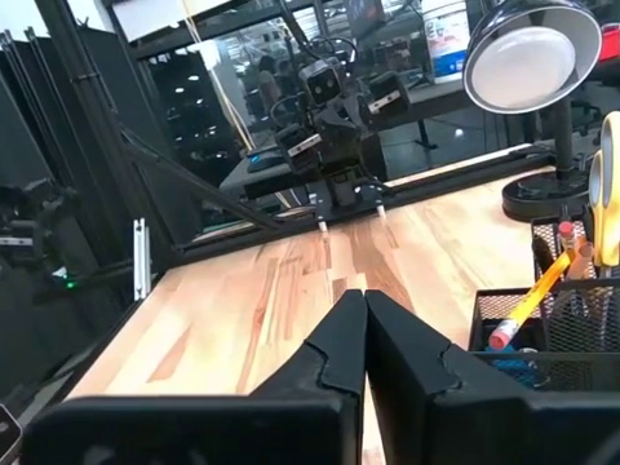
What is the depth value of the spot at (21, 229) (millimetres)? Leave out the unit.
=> 780
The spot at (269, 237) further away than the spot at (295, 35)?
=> Yes
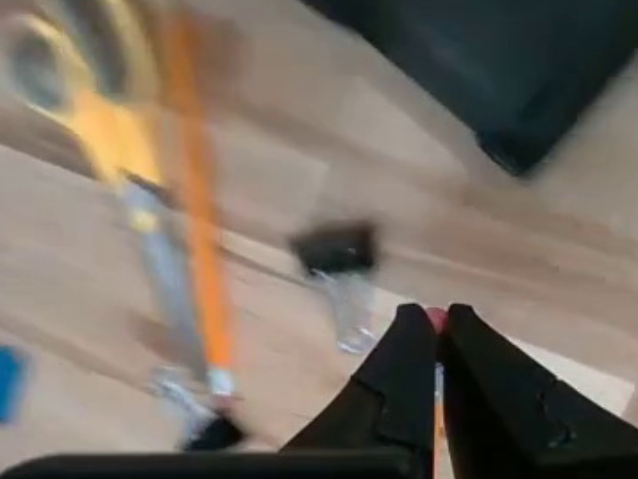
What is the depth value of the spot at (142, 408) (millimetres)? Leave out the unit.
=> 302
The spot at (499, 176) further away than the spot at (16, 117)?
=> No
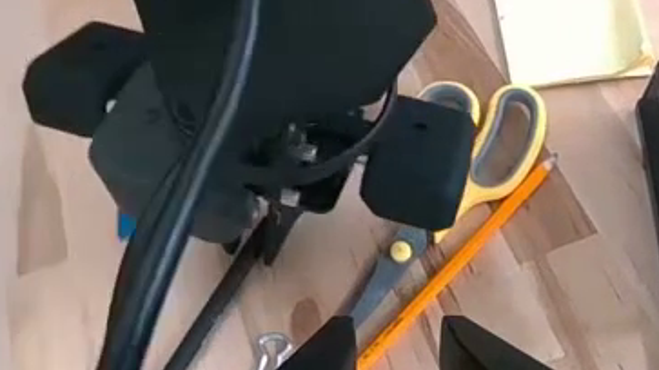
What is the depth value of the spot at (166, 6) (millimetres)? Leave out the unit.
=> 152
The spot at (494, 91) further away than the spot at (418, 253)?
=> Yes
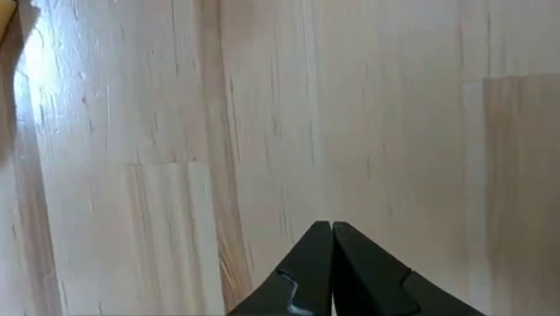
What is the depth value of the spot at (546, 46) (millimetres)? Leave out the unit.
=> 104
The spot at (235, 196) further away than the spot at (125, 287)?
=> No
